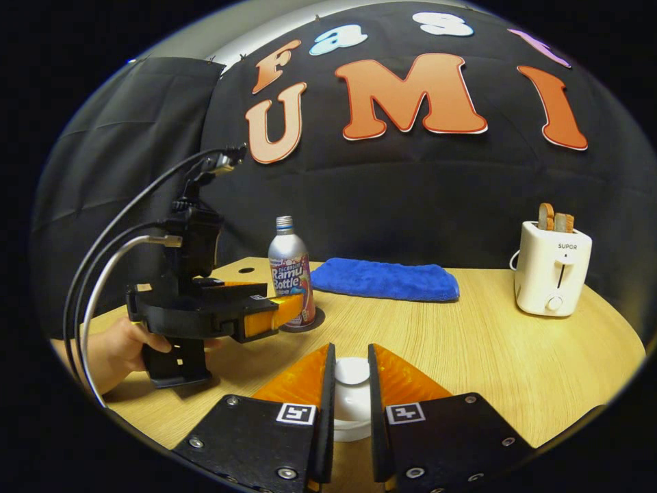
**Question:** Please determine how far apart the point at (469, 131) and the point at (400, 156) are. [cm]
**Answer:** 18.4 centimetres

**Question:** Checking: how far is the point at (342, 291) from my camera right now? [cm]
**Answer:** 44.3 centimetres

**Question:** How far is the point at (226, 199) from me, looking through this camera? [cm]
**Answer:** 81.4 centimetres

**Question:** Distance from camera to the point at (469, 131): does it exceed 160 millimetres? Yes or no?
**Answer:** yes

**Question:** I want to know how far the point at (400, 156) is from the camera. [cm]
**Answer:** 46.2 centimetres

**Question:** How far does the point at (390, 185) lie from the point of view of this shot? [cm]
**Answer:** 50.1 centimetres

